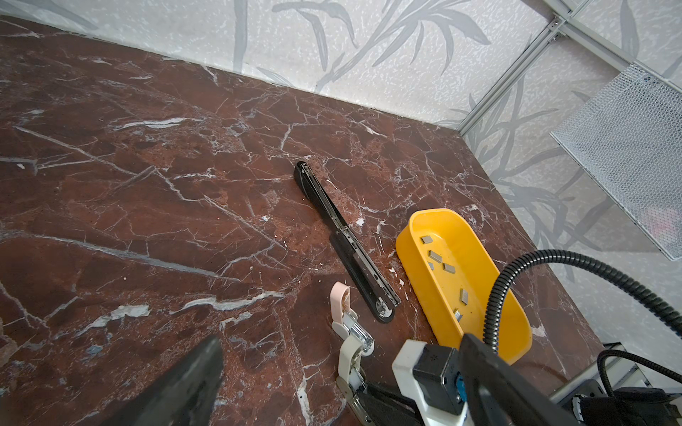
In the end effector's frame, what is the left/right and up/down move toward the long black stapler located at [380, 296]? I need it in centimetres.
6.3 centimetres right and 17.6 centimetres down
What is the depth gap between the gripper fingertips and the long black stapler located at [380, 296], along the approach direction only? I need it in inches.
8.0 inches
